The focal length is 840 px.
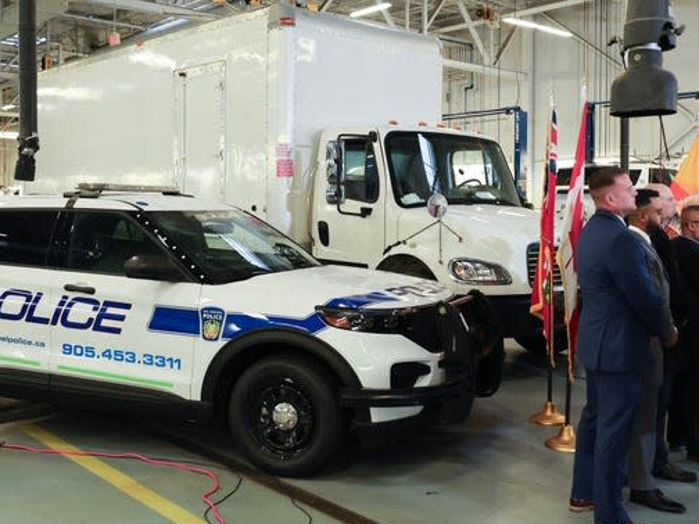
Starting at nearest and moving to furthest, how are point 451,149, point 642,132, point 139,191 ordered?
point 139,191 < point 451,149 < point 642,132

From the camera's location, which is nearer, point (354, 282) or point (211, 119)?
point (354, 282)

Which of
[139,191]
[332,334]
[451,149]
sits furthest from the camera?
[451,149]

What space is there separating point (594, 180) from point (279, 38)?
14.8 feet

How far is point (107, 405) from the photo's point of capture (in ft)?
17.2

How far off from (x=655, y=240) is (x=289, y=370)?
7.31 feet

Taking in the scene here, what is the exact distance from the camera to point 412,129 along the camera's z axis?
7881 millimetres

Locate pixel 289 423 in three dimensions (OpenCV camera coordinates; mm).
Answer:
(-348, 935, 4882)

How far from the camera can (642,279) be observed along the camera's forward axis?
12.4 feet

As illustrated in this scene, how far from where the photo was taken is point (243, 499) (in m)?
4.59

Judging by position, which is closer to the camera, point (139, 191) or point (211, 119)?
point (139, 191)

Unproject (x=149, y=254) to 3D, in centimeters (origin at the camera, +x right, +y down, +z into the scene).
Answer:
(-126, -5, 531)

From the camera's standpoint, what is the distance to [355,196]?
775 cm

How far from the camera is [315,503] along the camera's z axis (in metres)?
4.52

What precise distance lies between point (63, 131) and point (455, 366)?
796cm

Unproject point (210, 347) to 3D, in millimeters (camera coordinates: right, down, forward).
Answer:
(-814, 498, 4931)

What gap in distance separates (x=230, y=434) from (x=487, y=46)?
22579mm

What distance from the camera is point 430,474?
5046mm

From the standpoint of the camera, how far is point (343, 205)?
783 cm

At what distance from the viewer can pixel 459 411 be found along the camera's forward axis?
4.99 meters

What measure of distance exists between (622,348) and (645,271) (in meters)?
0.38

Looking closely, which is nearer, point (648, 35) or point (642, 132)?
point (648, 35)

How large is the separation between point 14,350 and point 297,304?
2.01 m
